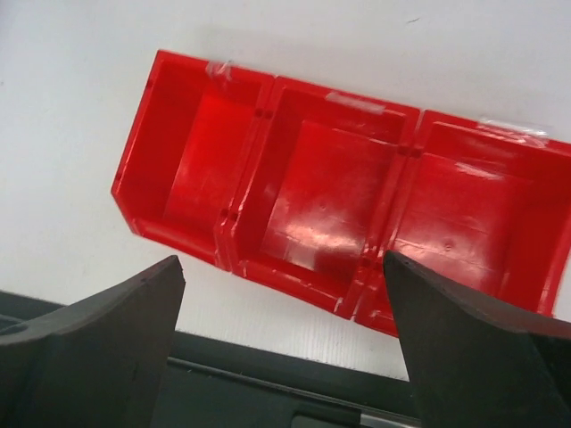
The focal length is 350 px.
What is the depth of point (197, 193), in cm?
38.1
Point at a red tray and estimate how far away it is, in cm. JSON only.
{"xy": [286, 182], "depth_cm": 35.3}
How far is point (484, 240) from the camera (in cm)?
30.7
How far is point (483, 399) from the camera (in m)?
0.07
